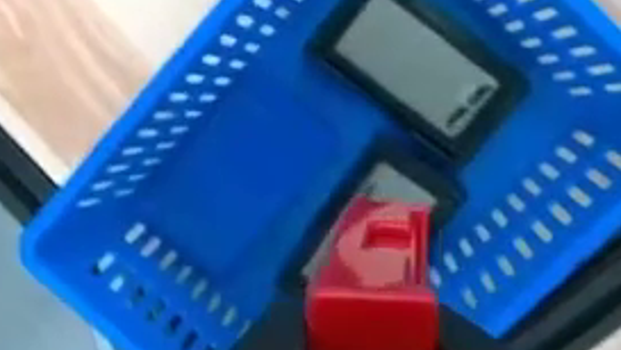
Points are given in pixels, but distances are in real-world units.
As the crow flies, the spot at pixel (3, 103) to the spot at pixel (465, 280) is 17 cm.
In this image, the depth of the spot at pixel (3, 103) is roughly 25 cm.
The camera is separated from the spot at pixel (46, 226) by 20 cm.
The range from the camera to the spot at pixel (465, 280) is 22 cm.
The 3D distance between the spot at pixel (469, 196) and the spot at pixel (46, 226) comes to 13 cm.
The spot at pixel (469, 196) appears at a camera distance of 25 cm.
